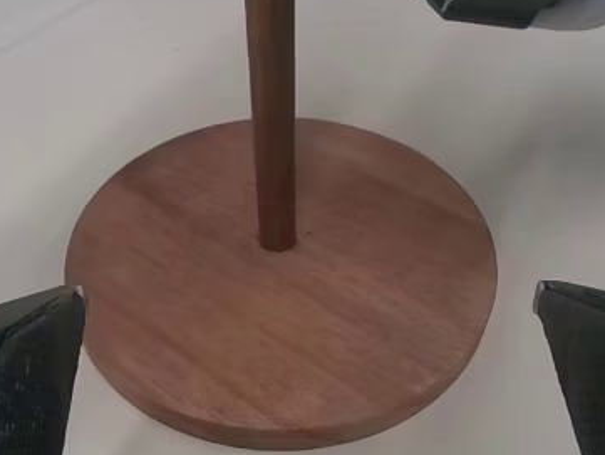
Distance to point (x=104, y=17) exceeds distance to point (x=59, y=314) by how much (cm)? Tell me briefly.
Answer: 27.0 centimeters.
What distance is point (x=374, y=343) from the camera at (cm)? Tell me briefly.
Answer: Depth: 18.9 centimeters.
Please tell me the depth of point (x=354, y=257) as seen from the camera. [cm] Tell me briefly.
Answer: About 21.3 centimeters from the camera.
